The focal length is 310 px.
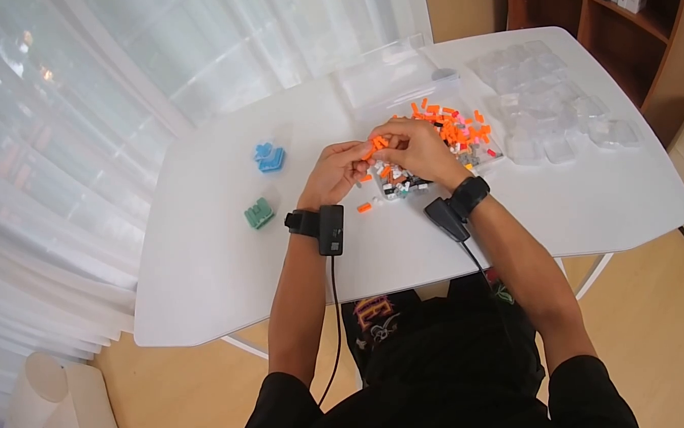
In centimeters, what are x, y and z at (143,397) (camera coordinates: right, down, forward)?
(-111.9, 99.4, 123.5)

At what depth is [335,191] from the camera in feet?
1.548

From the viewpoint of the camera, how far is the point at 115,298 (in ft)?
5.217

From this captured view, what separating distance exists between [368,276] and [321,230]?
110mm

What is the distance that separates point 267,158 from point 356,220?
23.9cm

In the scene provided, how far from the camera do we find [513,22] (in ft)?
3.759

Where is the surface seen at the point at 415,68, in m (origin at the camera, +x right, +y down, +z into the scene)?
(0.171, -0.351, 0.677)

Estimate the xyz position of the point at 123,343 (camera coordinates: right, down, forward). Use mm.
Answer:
(-1321, 754, 1405)

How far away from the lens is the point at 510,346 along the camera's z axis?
0.421 metres

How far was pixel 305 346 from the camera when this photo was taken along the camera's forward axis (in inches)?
16.18

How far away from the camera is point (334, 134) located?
0.624 metres

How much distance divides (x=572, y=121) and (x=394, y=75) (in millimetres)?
408

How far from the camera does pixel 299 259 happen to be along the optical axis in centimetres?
43.8

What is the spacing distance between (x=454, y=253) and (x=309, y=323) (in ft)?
0.767

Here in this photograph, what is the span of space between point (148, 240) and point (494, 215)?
733 mm

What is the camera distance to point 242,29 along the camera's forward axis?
73.47 inches

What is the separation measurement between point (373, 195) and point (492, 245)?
21.4cm

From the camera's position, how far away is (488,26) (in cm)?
120.8
